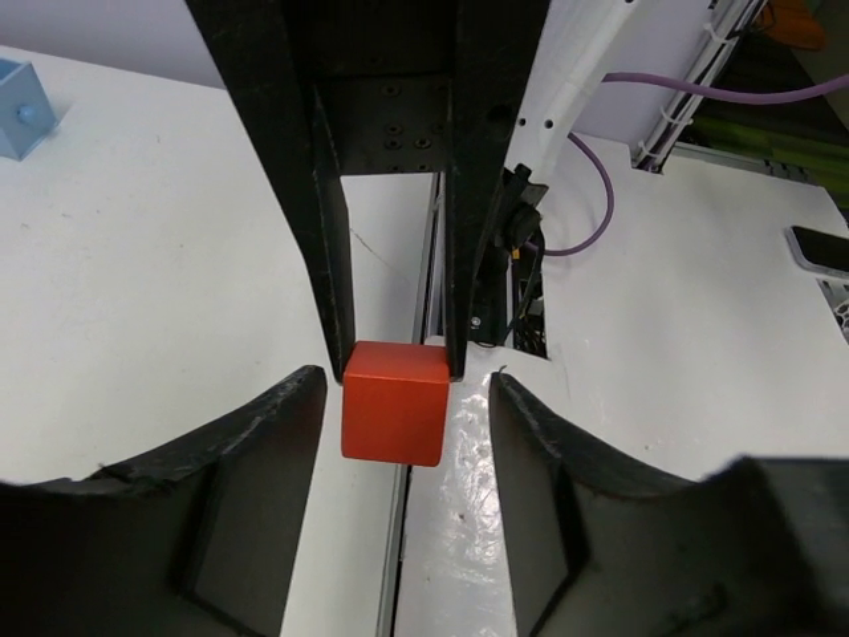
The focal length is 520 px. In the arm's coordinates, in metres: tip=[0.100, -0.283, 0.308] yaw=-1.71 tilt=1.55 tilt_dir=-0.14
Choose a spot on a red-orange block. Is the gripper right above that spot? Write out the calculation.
Red-orange block: pixel (395, 381)
Spot straight below the gripper: (403, 381)
Error right in the picture ≈ -0.002 m
Error up in the picture ≈ 0.000 m
Picture right, in the arm's axes = (cos(yaw), sin(yaw)) = (cos(-1.71), sin(-1.71)) = (-0.139, -0.990)
Picture up, in the arm's axes = (-sin(yaw), cos(yaw)) = (0.990, -0.139)
Move = error right · picture right + error up · picture up = -0.002 · (-0.139, -0.990) + 0.000 · (0.990, -0.139) = (0.000, 0.002) m
Target = tip + move = (0.100, -0.283) + (0.000, 0.002) = (0.100, -0.281) m
Distance to move = √(0.000² + 0.002²) = 0.002 m
Lined up (within 0.02 m)? 0.002 < 0.02, so yes
